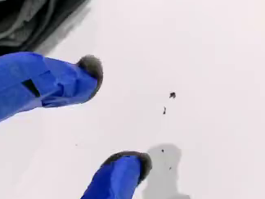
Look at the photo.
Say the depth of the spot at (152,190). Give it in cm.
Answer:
17.1 centimetres
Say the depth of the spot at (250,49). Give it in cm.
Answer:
16.2 centimetres
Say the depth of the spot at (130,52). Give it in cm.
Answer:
21.8 centimetres
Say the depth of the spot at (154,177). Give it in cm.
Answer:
17.3 centimetres
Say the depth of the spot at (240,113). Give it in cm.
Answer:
15.4 centimetres
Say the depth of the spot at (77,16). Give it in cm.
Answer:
27.3 centimetres
